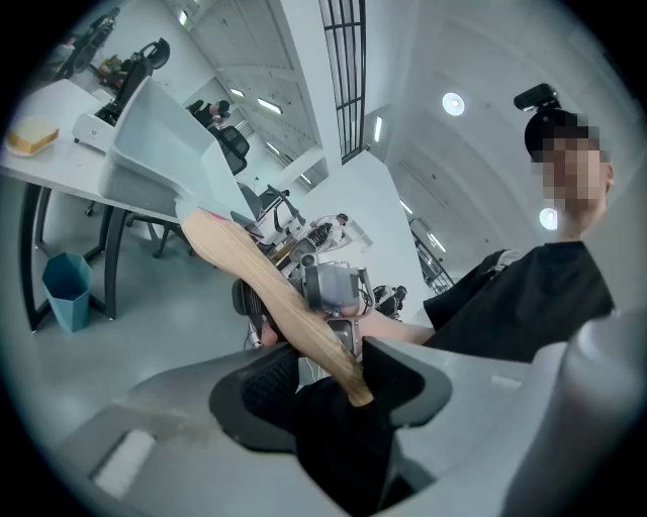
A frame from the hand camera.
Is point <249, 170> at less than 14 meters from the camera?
Yes.
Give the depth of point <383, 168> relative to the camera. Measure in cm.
342.3 centimeters.
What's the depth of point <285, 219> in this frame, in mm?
2462 millimeters.
